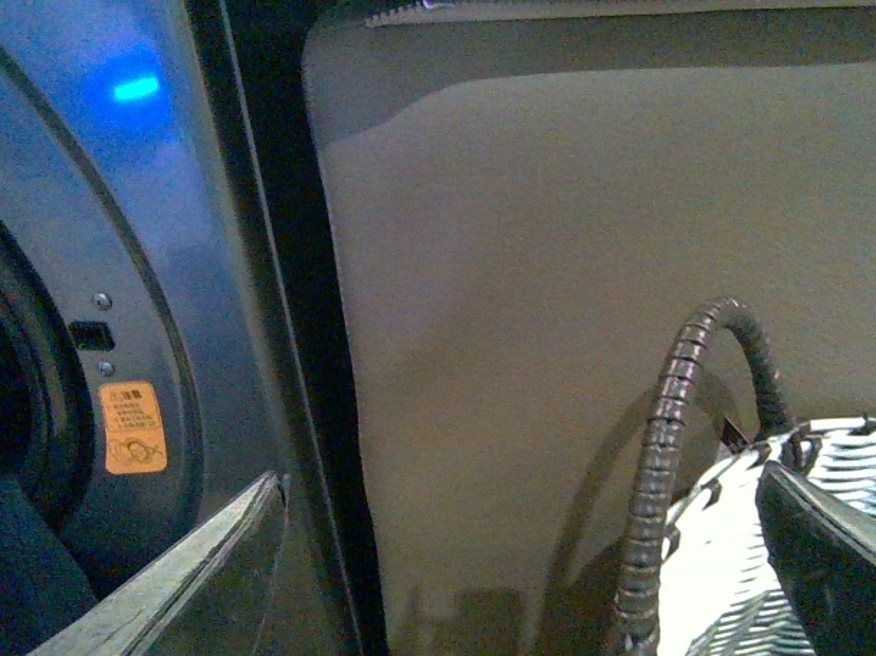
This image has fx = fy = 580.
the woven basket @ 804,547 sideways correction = Right by 5 centimetres.
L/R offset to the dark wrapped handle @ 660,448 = Right by 5 centimetres.
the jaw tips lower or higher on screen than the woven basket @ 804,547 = Higher.
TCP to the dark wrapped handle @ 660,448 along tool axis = 5 centimetres.
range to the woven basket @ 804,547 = 9 centimetres.
